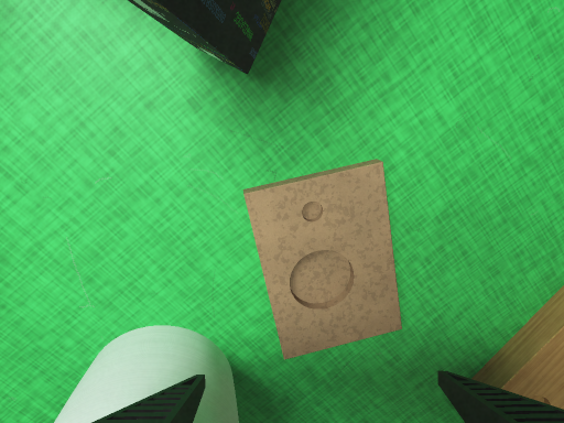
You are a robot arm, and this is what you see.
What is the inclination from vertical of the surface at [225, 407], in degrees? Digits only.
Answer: 3
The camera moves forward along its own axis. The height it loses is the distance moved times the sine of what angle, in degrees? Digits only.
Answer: 71
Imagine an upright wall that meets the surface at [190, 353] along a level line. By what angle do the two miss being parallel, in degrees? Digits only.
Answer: 5
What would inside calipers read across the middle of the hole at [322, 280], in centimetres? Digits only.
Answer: 3.7
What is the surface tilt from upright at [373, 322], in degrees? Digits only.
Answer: 90
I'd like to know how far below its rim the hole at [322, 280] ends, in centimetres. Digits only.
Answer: 0.6
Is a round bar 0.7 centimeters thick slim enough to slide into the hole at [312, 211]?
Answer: Yes
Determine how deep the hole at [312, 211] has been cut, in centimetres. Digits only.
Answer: 0.4
